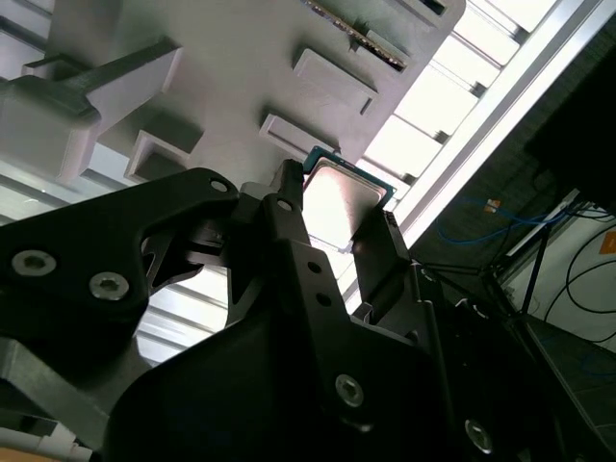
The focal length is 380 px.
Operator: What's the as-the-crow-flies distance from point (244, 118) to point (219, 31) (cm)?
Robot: 5.7cm.
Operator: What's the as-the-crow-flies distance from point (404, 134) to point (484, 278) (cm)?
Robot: 116.7cm.
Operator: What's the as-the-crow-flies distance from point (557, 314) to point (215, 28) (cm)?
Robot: 157.3cm.
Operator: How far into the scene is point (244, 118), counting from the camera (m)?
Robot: 0.269m.
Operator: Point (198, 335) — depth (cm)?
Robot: 39.9cm.
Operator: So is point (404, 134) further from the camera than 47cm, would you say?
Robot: No.
